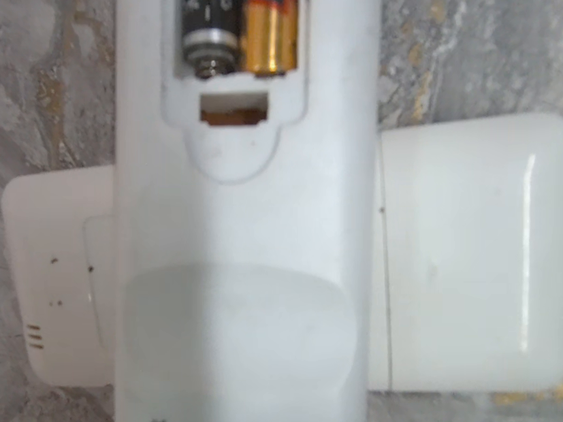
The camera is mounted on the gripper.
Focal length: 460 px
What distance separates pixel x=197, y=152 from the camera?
7.9 centimeters
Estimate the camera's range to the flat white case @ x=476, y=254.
9.5 centimeters
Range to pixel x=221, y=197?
7.8 centimeters
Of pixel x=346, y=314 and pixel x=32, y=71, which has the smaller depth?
pixel x=346, y=314
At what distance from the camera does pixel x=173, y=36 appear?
8.1 centimeters
